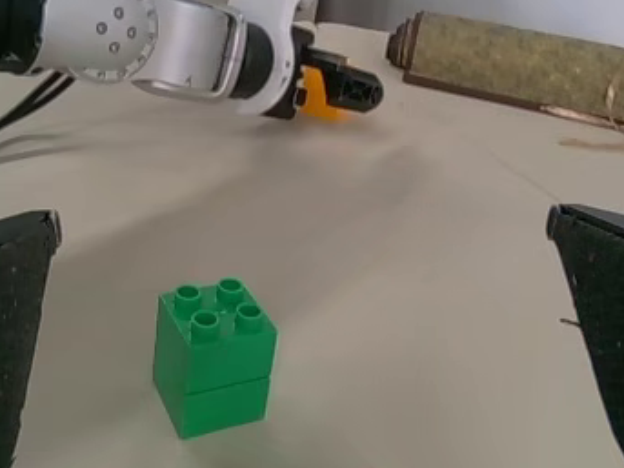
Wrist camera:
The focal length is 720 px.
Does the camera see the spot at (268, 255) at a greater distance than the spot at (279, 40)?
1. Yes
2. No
2.
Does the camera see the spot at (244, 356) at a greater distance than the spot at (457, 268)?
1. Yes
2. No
2.
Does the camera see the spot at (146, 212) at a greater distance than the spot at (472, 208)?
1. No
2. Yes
1.
